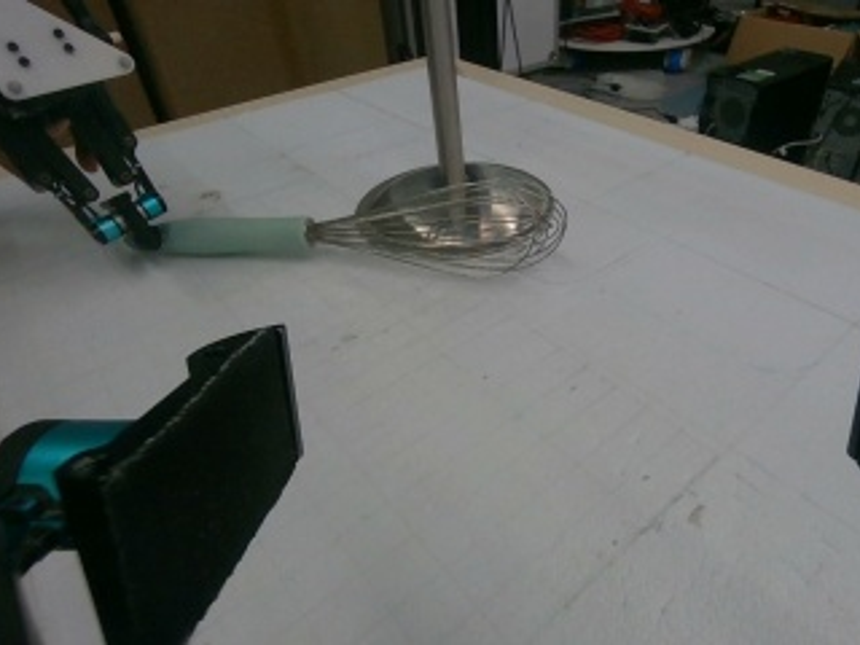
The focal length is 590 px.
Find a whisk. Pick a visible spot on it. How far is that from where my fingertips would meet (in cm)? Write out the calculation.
Where the fingertips would meet: pixel (556, 355), depth ≈ 11.2 cm
Whisk: pixel (477, 227), depth ≈ 40.4 cm
Ahead = object depth - fingertip depth = 40.4 - 11.2 = 29.2 cm
Right of the fingertips ≈ -3.2 cm
Down from the fingertips ≈ -7.2 cm
Total distance = √(ahead² + right² + down²) = √(29.2² + (-3.2)² + (-7.2)²) = 30.2 cm
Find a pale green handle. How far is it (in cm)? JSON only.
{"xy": [208, 235], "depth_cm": 38.7}
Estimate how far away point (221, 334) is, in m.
0.328
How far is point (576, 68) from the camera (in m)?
2.858
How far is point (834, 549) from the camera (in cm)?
21.7
